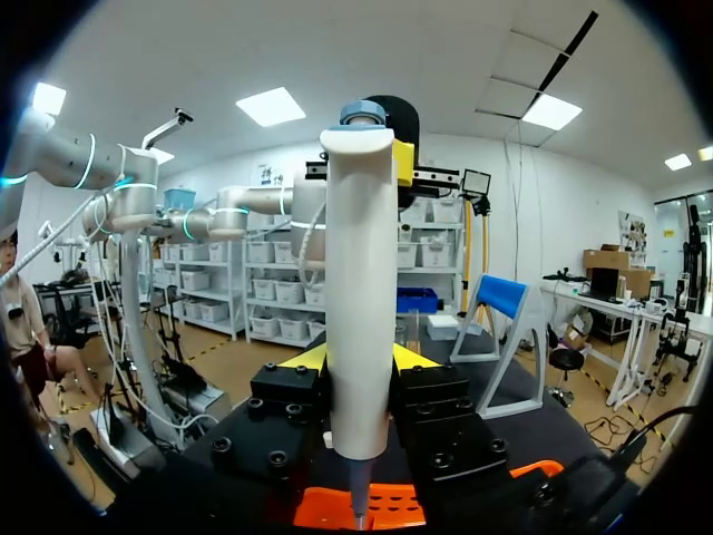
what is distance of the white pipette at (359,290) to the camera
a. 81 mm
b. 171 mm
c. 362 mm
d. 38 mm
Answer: a. 81 mm
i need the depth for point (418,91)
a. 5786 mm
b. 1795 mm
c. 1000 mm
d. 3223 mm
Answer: b. 1795 mm
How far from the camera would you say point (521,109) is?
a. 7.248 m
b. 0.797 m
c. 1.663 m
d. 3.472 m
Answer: c. 1.663 m
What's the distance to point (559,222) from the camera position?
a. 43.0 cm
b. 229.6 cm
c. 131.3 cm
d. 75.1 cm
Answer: b. 229.6 cm
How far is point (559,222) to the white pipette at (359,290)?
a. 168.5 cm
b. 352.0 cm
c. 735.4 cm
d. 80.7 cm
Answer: b. 352.0 cm
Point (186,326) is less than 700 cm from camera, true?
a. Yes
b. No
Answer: a. Yes
